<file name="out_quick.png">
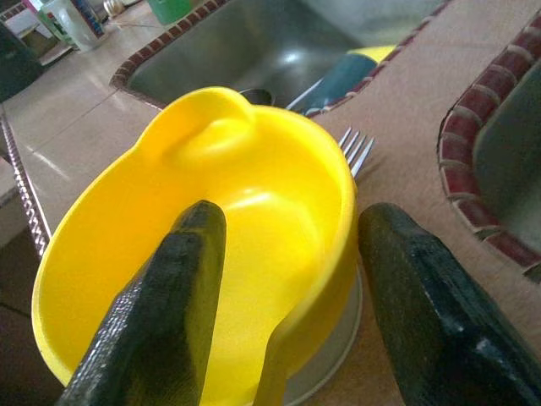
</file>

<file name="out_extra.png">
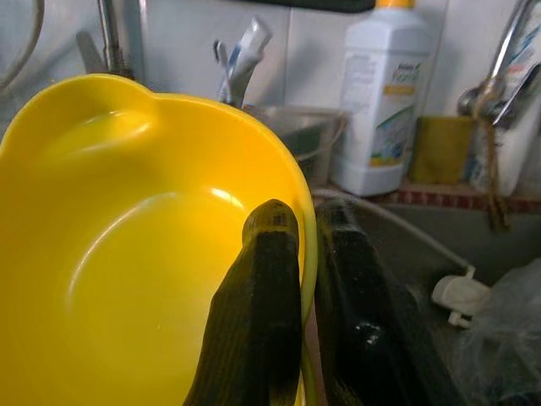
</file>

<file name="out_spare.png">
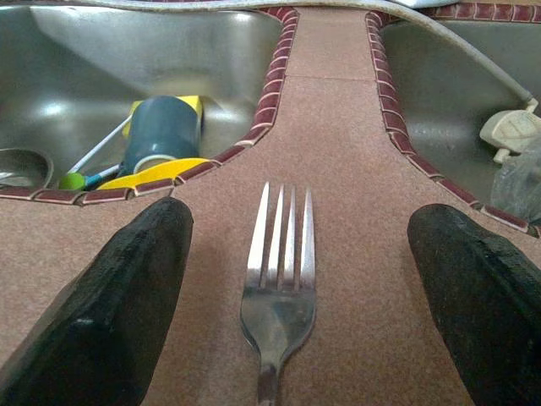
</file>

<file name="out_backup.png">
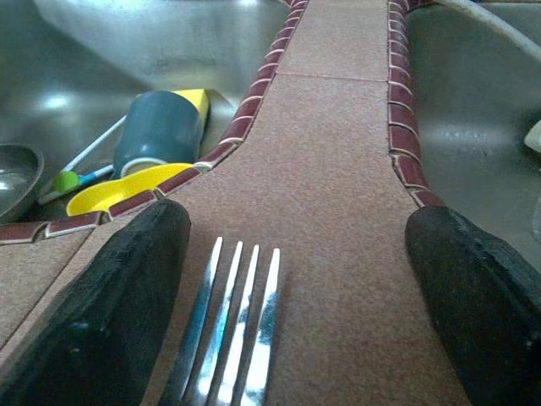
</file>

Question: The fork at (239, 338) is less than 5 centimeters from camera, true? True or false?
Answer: false

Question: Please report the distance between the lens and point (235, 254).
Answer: 10.6 centimeters

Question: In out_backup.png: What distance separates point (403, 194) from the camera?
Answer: 12.0 centimeters

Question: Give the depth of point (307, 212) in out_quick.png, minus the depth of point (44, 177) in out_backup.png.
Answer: -19.4 centimeters

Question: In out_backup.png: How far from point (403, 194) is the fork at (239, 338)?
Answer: 7.5 centimeters

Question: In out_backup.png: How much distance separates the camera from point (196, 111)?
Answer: 36.4 centimeters

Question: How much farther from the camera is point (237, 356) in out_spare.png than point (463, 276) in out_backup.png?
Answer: 2.4 centimeters

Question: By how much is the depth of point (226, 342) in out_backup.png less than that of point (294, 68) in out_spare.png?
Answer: 15.6 centimeters

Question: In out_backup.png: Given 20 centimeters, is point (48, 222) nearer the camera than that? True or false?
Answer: true

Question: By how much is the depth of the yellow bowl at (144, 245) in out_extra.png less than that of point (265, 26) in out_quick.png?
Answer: 44.4 centimeters

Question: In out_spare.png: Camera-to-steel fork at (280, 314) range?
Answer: 10.5 centimeters

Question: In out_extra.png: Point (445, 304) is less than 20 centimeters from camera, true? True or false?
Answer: false

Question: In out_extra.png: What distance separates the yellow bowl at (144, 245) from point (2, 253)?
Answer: 5.1 centimeters

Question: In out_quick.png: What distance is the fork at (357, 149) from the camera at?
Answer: 19.5 centimeters

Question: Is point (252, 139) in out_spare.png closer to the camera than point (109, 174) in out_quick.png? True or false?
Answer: false

